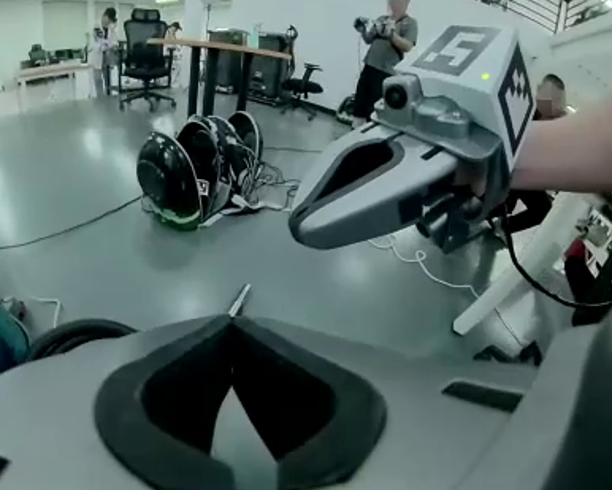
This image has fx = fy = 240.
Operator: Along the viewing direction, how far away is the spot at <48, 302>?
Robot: Around 19.6 in.
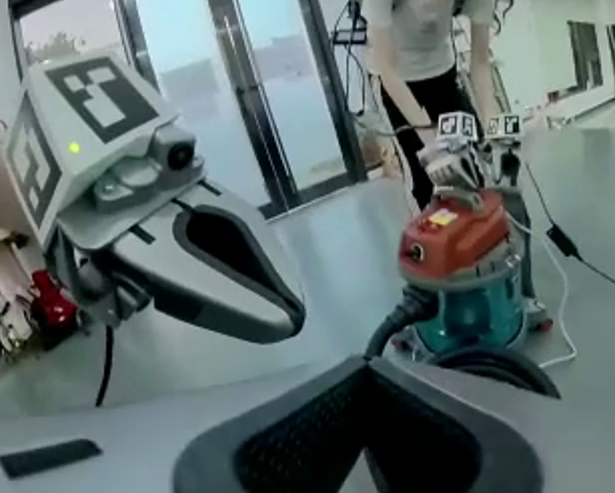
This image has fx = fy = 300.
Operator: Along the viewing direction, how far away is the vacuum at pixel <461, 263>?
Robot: Around 23.3 in.
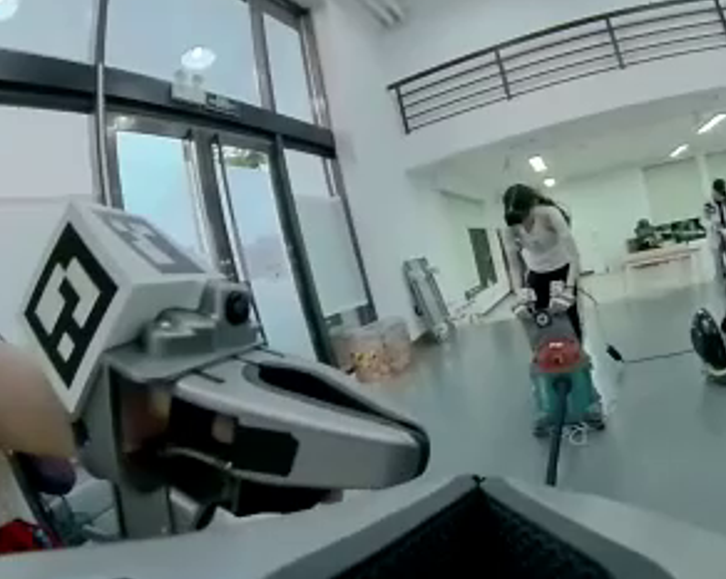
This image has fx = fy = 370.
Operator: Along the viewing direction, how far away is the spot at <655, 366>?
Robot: Around 73.6 in.
